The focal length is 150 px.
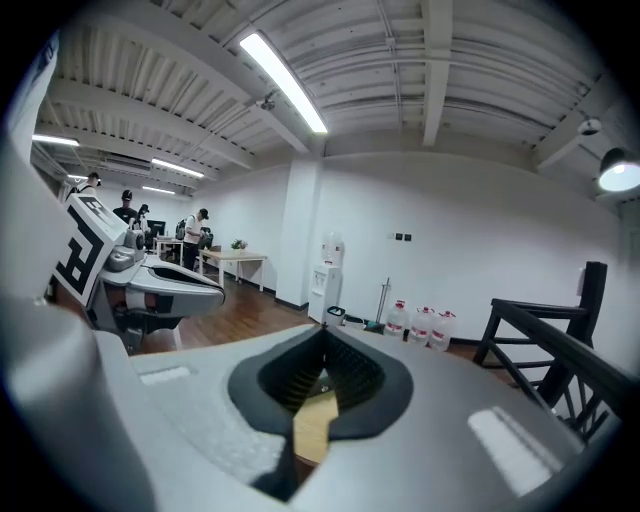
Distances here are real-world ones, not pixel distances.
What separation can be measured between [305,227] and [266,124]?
5.638ft

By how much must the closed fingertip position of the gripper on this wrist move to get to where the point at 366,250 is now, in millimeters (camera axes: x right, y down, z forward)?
(550, -85, 1850)

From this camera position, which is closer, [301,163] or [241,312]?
[241,312]

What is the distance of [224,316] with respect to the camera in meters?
1.65

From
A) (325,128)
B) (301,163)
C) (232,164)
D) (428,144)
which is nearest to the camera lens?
(325,128)

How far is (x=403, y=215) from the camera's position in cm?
174.5

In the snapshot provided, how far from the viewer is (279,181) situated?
2.46 m

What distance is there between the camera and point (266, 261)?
265.4 cm

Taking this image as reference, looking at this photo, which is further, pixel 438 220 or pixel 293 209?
pixel 293 209

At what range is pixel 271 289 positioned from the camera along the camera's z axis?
8.616ft

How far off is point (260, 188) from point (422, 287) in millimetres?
3151

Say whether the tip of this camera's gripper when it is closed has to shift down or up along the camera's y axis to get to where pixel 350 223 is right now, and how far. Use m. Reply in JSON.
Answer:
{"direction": "up", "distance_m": 0.458}

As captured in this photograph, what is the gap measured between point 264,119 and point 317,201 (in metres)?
1.27

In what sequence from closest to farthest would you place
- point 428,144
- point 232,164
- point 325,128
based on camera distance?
point 325,128 < point 428,144 < point 232,164

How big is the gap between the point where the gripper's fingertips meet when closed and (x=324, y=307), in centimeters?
190.9

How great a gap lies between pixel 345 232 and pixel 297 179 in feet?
3.54

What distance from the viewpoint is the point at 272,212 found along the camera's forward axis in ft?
8.34

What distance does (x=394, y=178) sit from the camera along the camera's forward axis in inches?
69.13

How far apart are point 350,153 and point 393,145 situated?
1.976 feet

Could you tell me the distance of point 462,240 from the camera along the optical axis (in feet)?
4.72

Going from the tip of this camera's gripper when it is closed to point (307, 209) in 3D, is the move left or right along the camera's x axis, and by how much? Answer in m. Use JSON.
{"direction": "left", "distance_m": 0.249}

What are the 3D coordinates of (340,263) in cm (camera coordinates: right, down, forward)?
(20.7, 14.8, 207.8)

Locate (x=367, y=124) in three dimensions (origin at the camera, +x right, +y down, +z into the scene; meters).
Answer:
(0.566, -1.742, 1.633)

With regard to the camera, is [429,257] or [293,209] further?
[293,209]

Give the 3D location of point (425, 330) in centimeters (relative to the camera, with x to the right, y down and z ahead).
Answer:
(117.6, 91.6, 146.6)

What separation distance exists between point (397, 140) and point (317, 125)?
3.805 feet

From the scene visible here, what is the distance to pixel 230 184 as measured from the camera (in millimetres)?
3083
